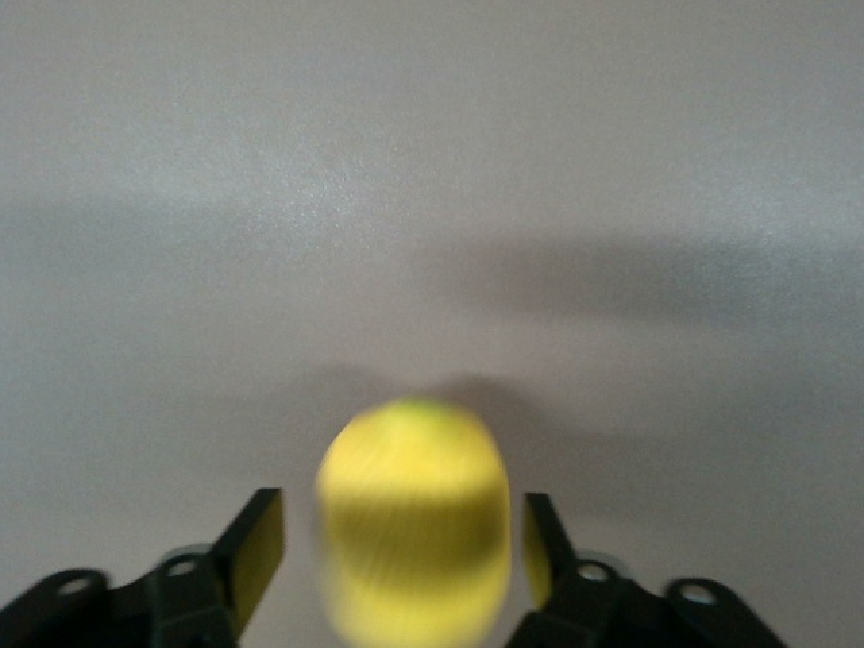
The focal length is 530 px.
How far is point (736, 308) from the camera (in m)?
0.20
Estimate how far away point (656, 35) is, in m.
0.19
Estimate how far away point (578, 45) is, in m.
0.19
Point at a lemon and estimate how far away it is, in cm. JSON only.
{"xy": [413, 520], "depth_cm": 16.1}
